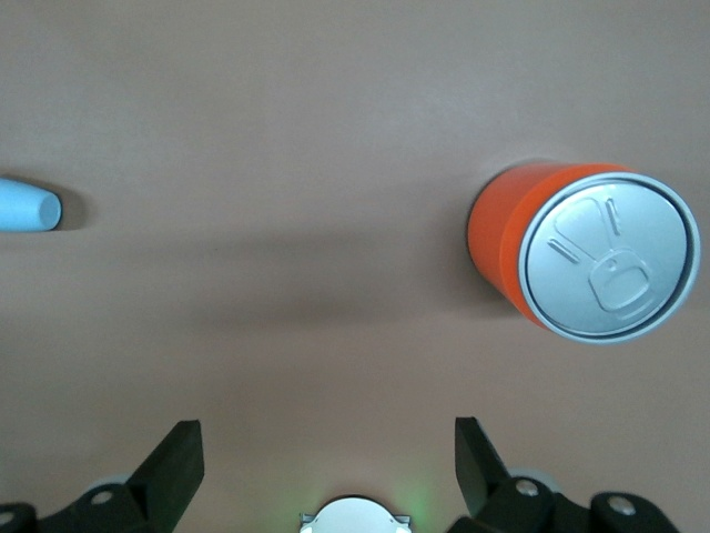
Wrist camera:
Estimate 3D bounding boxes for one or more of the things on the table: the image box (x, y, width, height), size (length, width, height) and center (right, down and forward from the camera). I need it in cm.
orange can: [467, 162, 233, 182]; [18.1, 16.1, 20.3]; [23.7, -3.2, 49.7] cm

